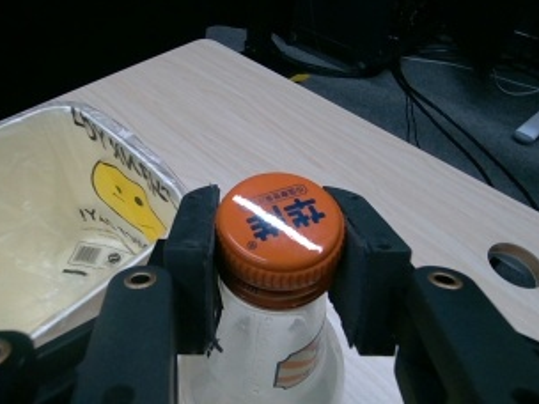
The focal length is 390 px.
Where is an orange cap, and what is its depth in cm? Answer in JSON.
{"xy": [281, 222], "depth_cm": 8.2}
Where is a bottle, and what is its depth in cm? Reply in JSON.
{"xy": [275, 362], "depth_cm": 8.8}
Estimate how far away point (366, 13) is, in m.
1.590
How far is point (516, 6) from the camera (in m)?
1.359
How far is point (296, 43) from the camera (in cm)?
187.9
